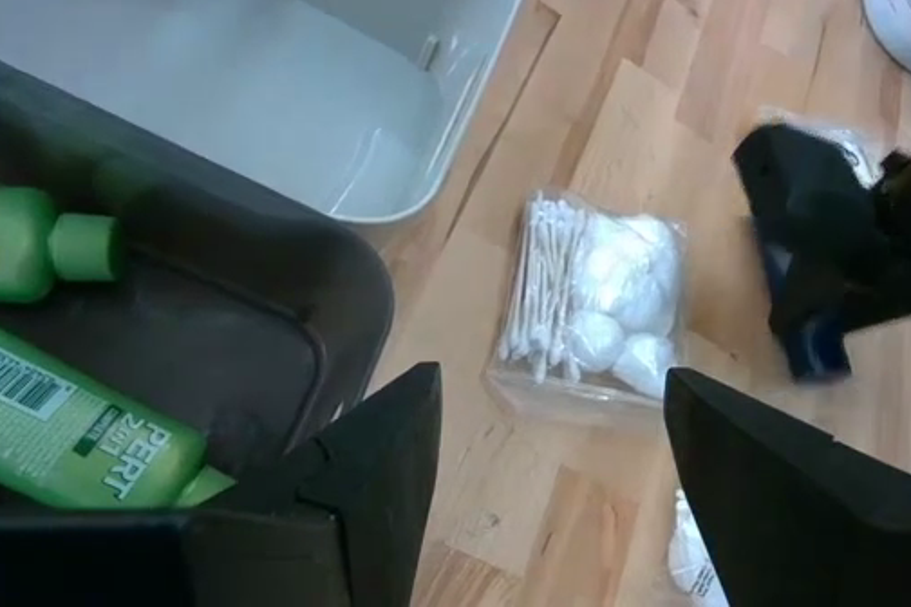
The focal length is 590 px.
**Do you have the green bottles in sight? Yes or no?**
yes

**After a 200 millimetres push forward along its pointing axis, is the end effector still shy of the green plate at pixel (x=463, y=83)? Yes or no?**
not in frame

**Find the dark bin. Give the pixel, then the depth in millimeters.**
(x=308, y=309), 222 millimetres

